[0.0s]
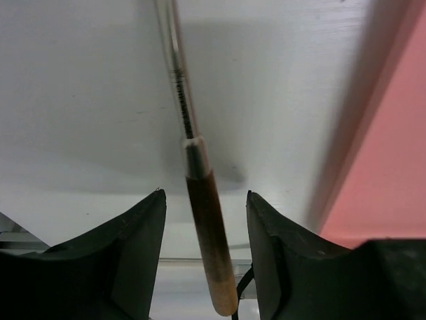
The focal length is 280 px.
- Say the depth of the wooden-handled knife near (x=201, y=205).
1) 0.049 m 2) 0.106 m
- 2) 0.106 m
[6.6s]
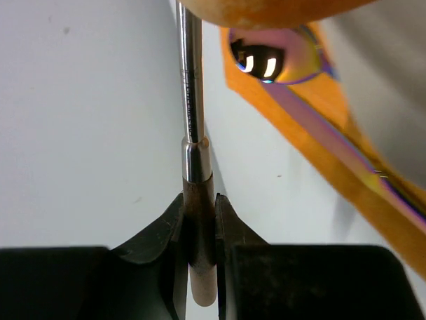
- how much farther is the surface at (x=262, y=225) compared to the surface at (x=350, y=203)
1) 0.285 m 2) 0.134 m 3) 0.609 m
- 1) 0.285 m
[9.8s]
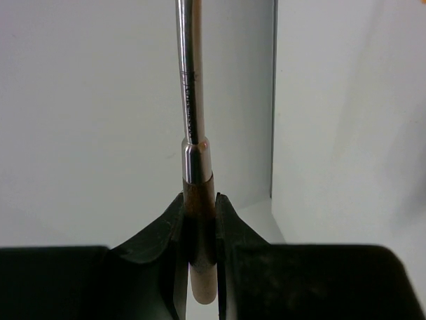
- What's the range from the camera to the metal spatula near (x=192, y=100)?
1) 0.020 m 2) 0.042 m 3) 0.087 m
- 3) 0.087 m
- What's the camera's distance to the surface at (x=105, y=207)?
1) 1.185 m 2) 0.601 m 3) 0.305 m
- 2) 0.601 m
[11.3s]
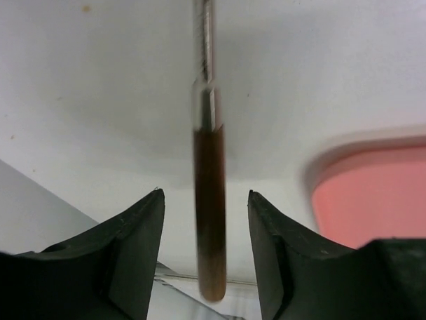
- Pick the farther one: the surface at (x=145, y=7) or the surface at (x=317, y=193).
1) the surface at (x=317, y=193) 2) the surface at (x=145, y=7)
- 1) the surface at (x=317, y=193)
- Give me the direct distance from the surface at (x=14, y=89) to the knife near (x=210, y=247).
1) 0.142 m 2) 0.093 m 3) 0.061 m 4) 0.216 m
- 1) 0.142 m
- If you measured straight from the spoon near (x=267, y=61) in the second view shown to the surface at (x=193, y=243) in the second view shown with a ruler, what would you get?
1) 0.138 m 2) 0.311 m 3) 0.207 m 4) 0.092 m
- 4) 0.092 m
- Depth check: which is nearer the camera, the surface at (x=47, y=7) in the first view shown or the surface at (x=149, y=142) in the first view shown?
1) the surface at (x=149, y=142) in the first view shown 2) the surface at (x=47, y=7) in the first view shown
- 2) the surface at (x=47, y=7) in the first view shown
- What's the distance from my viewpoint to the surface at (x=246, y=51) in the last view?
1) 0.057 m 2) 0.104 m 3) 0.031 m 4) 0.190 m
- 2) 0.104 m
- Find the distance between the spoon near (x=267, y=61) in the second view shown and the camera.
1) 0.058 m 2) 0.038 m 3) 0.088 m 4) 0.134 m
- 4) 0.134 m
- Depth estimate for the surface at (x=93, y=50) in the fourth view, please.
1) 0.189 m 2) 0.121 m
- 2) 0.121 m
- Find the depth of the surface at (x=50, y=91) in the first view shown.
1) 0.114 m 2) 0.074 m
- 1) 0.114 m
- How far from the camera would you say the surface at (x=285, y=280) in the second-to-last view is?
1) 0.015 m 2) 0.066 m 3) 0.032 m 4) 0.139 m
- 3) 0.032 m
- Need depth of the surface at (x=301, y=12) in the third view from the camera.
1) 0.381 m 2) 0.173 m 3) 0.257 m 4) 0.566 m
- 3) 0.257 m
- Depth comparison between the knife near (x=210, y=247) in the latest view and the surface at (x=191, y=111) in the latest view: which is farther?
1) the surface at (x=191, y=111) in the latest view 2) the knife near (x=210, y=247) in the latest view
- 1) the surface at (x=191, y=111) in the latest view
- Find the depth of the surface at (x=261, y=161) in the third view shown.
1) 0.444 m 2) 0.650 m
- 2) 0.650 m
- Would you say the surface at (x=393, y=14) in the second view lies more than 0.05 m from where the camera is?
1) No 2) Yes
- 2) Yes
